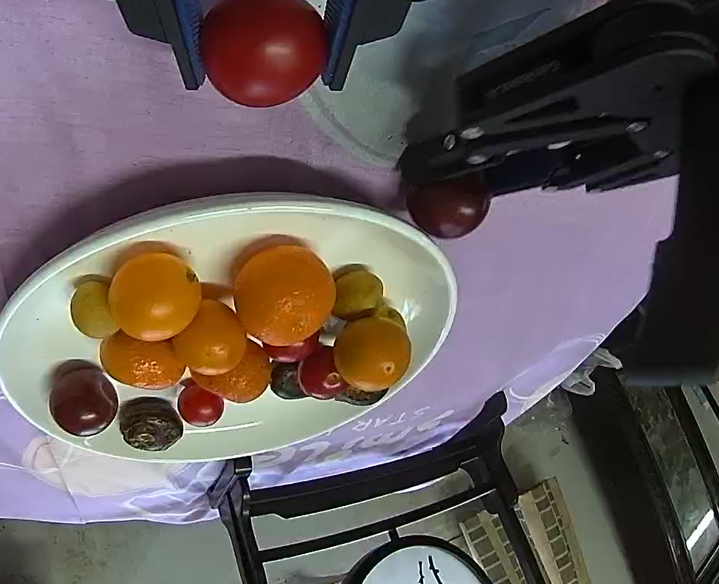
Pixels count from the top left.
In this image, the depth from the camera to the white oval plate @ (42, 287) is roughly 16 cm.
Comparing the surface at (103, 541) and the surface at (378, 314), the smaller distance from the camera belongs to the surface at (378, 314).
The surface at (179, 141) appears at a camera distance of 16 cm.
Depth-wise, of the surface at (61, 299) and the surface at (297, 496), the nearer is the surface at (61, 299).
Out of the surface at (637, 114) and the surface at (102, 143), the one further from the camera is the surface at (102, 143).
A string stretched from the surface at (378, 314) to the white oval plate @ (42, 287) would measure 17 cm.
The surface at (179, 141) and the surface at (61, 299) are 10 cm apart.
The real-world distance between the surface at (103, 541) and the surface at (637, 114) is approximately 115 cm.
